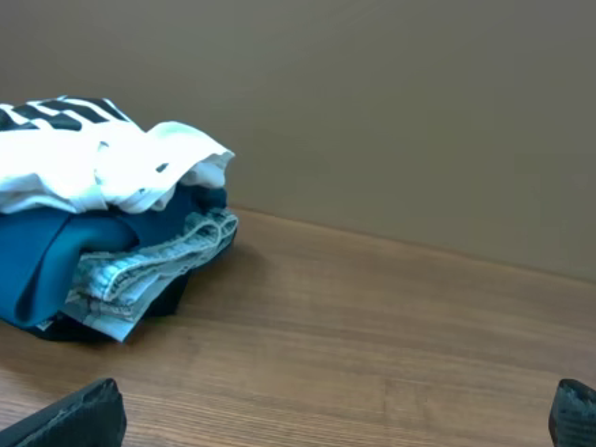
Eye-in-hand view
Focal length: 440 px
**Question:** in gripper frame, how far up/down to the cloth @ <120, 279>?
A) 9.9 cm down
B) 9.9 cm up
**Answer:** A)

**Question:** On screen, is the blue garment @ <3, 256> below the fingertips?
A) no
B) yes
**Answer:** A)

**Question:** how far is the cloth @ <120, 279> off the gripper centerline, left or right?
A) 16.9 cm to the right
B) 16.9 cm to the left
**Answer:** B)

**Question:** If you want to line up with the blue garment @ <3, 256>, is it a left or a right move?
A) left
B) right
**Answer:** A)

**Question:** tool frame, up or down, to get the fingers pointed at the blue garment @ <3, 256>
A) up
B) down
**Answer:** B)

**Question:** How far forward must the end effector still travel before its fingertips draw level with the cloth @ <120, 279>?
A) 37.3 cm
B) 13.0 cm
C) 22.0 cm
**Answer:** C)

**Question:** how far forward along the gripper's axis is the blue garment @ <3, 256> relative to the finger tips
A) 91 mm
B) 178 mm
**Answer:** B)

